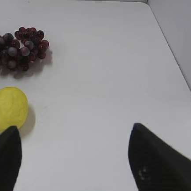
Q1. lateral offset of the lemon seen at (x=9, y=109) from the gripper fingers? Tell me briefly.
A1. Approximately 10.4 cm left.

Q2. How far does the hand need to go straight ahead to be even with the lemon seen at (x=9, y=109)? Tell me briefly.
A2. 21.3 cm forward.

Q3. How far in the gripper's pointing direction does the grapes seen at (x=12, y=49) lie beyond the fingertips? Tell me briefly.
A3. 33.3 cm or so.

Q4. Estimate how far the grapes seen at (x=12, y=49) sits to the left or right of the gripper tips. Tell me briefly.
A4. 12.0 cm left, approximately.

